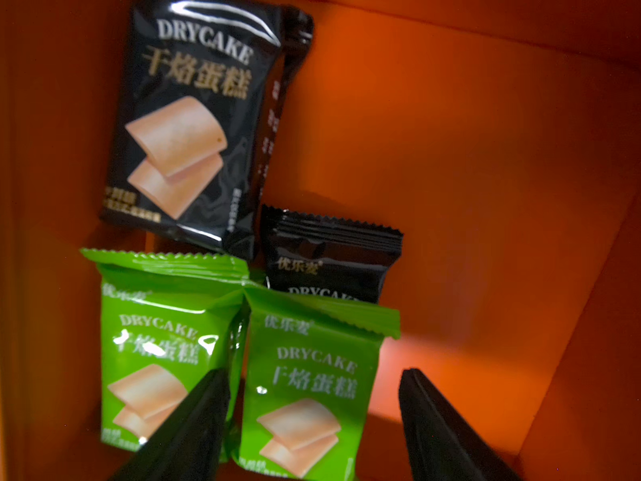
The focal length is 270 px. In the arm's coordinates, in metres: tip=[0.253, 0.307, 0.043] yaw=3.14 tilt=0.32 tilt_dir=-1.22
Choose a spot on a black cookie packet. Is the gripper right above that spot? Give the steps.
Black cookie packet: pixel (327, 256)
Where the gripper would land: (304, 386)
Error right in the picture ≈ 0.008 m
Error up in the picture ≈ 0.041 m
Picture right, in the arm's axes = (cos(yaw), sin(yaw)) = (cos(3.14), sin(3.14)) = (-1.000, 0.002)
Picture up, in the arm's axes = (-sin(yaw), cos(yaw)) = (-0.002, -1.000)
Move = error right * picture right + error up * picture up = 0.008 * (-1.000, 0.002) + 0.041 * (-0.002, -1.000) = (-0.008, -0.041) m
Target = tip + move = (0.253, 0.307) + (-0.008, -0.041) = (0.245, 0.266) m
Distance to move = sqrt((-0.008)^2 + (-0.041)^2) = 0.042 m
Lined up (within 0.02 m)? 0.042 >= 0.02, so no
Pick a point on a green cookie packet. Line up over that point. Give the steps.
Green cookie packet: pixel (316, 338)
Where the gripper would land: (304, 386)
Error right in the picture ≈ 0.005 m
Error up in the picture ≈ 0.017 m
Picture right, in the arm's axes = (cos(yaw), sin(yaw)) = (cos(3.14), sin(3.14)) = (-1.000, 0.002)
Picture up, in the arm's axes = (-sin(yaw), cos(yaw)) = (-0.002, -1.000)
Move = error right * picture right + error up * picture up = 0.005 * (-1.000, 0.002) + 0.017 * (-0.002, -1.000) = (-0.005, -0.017) m
Target = tip + move = (0.253, 0.307) + (-0.005, -0.017) = (0.248, 0.290) m
Distance to move = sqrt((-0.005)^2 + (-0.017)^2) = 0.018 m
Already lined up (within 0.02 m)? 0.018 < 0.02, so yes
